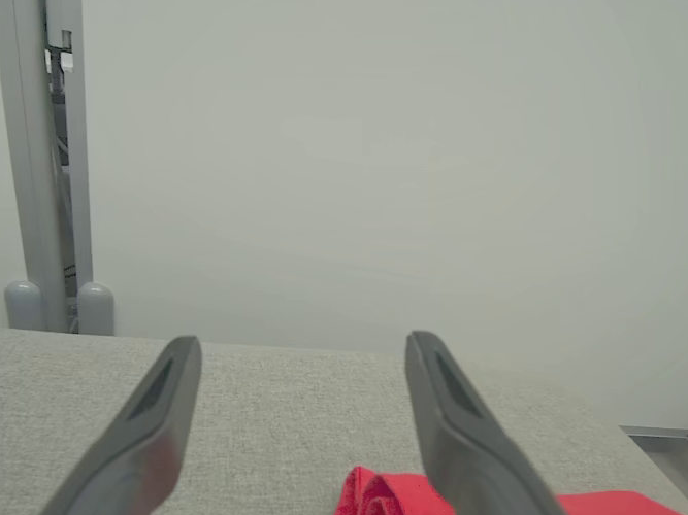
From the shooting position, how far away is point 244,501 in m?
0.21

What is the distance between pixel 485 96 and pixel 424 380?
0.49 m

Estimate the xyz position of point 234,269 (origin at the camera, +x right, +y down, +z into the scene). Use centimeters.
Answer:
(-12.7, 1.4, 57.7)

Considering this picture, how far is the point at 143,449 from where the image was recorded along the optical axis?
0.07 meters

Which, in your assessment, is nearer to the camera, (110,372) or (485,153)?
(110,372)

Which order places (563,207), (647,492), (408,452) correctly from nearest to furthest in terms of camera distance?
(408,452) → (647,492) → (563,207)

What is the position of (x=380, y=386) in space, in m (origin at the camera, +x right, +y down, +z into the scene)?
(0.022, 0.081, 0.314)

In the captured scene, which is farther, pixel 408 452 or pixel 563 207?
pixel 563 207

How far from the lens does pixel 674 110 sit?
57.7cm

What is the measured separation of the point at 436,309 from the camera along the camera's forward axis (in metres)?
0.65

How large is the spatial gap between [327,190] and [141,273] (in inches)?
9.04

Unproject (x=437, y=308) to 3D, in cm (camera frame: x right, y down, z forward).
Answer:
(11.5, 6.5, 64.6)

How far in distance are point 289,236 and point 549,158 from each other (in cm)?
29.2

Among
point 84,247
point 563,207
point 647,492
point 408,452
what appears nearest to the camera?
point 408,452

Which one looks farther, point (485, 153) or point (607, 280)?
point (607, 280)

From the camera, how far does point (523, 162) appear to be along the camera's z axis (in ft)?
1.89

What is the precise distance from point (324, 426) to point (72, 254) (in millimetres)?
425

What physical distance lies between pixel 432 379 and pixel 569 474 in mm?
244

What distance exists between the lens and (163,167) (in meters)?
0.51

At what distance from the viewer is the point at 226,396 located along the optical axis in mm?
269

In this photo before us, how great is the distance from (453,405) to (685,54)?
24.00 inches

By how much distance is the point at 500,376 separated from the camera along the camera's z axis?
37.7 centimetres

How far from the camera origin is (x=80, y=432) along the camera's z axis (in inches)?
8.61
